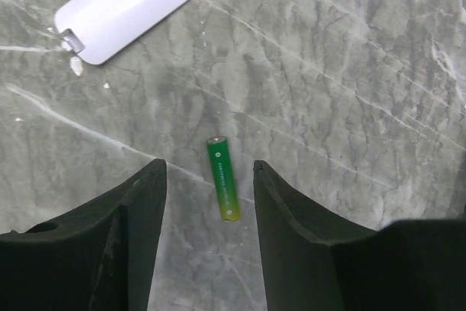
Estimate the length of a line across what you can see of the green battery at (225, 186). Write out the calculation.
Real size ≈ 4.4 cm
Endpoints: (215, 136), (232, 221)
Size in pixels = √((232 − 215)² + (221 − 136)²) = 87 px
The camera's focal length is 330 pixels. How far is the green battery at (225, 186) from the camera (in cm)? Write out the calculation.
Distance = focal length × real size / size in pixels = 330 × 4.4 / 87 = 16.7 cm
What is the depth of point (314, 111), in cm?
16.2
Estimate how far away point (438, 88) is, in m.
0.17
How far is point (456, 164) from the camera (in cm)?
17.8
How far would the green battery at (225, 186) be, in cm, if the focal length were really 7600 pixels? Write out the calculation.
Distance = focal length × real size / size in pixels = 7600 × 4.4 / 87 = 384.4 cm
